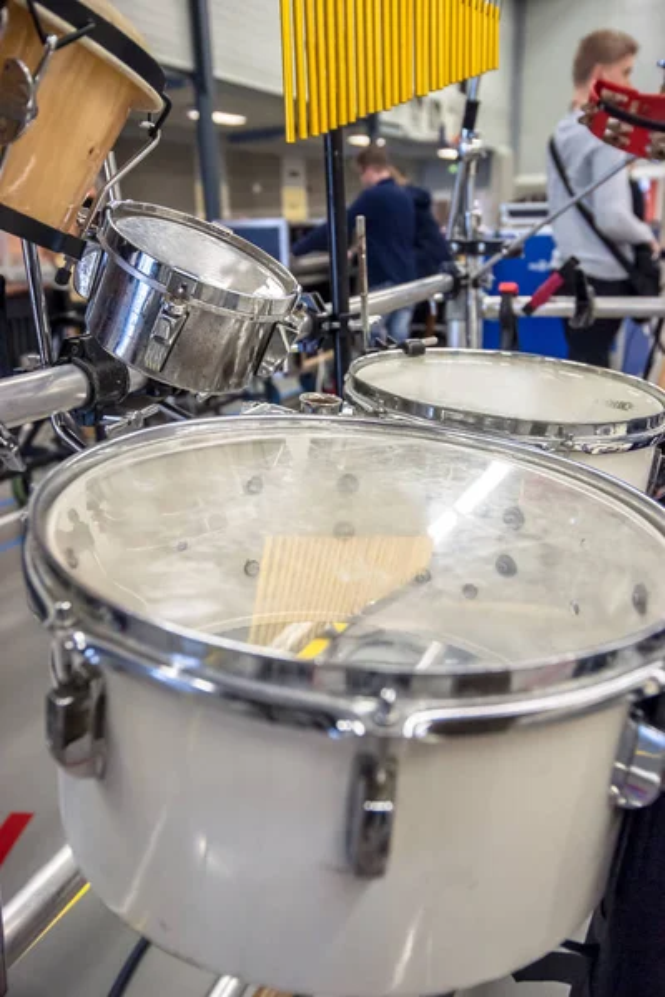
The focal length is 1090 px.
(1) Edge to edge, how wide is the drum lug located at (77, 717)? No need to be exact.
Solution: 29 millimetres.
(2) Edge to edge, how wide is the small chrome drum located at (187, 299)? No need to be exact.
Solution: 167 millimetres.
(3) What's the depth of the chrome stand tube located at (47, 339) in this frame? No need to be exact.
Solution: 893 millimetres.
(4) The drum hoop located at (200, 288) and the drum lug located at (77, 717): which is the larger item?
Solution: The drum hoop.
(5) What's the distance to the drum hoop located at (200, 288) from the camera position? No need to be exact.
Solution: 785 millimetres.
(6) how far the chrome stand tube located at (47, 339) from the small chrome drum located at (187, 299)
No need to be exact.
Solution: 168 millimetres.
